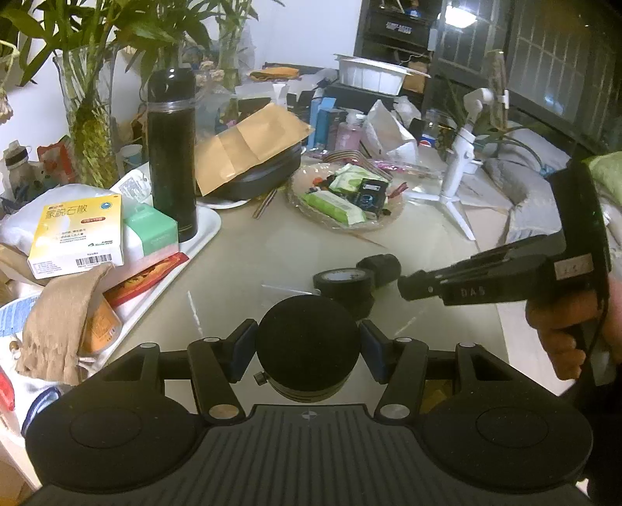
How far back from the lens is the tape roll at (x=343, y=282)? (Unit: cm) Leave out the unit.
31.8

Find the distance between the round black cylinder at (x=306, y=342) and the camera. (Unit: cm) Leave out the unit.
12.9

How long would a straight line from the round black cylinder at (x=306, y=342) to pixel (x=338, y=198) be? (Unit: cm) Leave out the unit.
39.2

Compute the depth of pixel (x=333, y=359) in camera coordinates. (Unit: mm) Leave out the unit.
125

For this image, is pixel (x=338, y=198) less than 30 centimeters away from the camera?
No

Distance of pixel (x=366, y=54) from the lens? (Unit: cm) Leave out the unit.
114.1

